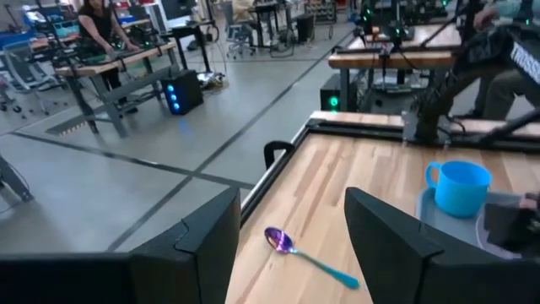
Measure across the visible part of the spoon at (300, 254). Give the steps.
Real size: about 19.5 cm
Opposite edges: (265, 231), (352, 288)
Apparent size = sqrt((352 - 265)^2 + (288 - 231)^2) = 104 px
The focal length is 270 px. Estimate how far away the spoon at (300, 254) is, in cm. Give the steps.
Depth = focal length * real size / apparent size = 270 * 19.5 / 104 = 50.6 cm
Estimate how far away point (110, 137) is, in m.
3.262
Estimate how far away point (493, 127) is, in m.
0.804
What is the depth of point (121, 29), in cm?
311.5
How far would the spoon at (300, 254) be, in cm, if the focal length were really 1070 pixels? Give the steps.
Depth = focal length * real size / apparent size = 1070 * 19.5 / 104 = 200.6 cm
